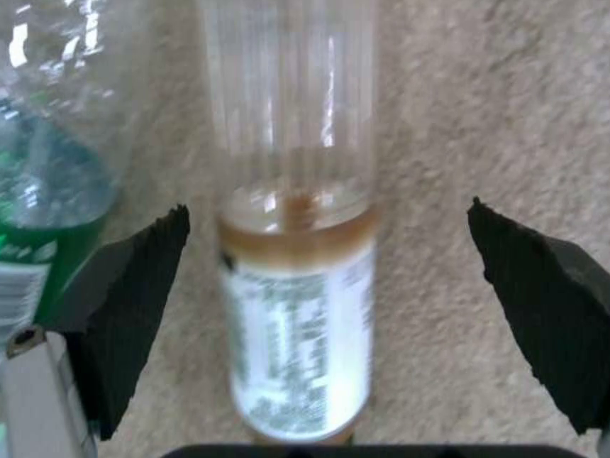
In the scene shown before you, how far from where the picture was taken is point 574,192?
14.4 cm

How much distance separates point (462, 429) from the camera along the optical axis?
17.9 centimetres

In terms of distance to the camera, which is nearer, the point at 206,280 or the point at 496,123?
the point at 496,123

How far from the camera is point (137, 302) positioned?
9.2 centimetres

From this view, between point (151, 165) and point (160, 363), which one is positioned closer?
point (151, 165)

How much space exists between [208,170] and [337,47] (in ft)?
0.21

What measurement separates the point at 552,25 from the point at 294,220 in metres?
0.12

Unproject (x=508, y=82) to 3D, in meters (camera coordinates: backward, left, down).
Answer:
(-0.133, -0.079, -0.043)

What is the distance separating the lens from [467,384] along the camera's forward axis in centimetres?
17.1

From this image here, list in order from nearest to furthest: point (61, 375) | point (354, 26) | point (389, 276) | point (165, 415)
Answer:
point (61, 375) < point (354, 26) < point (389, 276) < point (165, 415)

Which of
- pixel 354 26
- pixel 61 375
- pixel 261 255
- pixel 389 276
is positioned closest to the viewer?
pixel 61 375

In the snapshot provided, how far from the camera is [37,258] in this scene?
0.10m

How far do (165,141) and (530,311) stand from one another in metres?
0.14

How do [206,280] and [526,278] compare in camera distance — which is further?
[206,280]

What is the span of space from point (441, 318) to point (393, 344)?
2.4 cm

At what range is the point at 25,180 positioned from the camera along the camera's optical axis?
95 mm

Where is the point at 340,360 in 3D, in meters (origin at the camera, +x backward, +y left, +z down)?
(-0.105, -0.011, 0.030)

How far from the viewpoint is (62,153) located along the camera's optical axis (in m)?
0.10

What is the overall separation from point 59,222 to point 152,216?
4.7 centimetres

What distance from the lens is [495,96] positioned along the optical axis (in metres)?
0.13

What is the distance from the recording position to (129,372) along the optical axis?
0.282 feet

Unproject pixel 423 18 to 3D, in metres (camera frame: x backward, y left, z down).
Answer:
(-0.127, -0.045, -0.059)

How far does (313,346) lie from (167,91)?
93 mm
